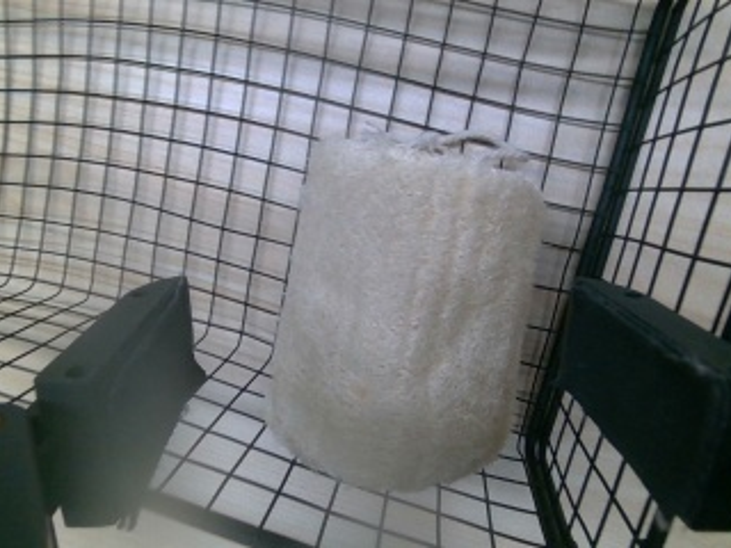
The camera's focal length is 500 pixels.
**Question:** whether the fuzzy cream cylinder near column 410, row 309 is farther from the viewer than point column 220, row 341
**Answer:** no

